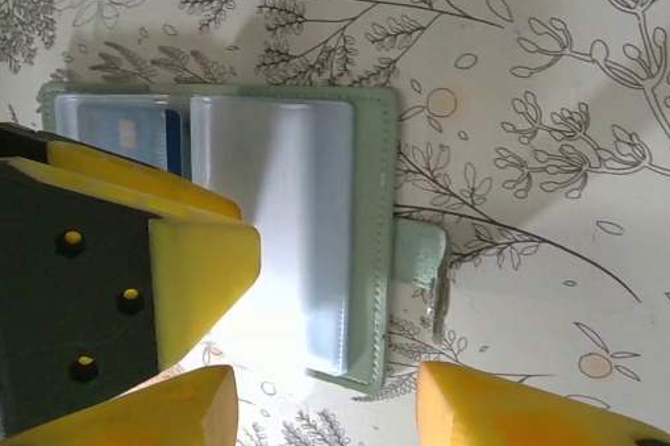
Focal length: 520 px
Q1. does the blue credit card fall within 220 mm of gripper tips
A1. Yes.

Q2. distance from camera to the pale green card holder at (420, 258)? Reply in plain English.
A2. Along the camera's viewing axis, the pale green card holder is 167 mm out.

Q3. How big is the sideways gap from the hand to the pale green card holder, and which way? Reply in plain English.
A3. The side-to-side move that centers the gripper on the pale green card holder is 32 mm right.

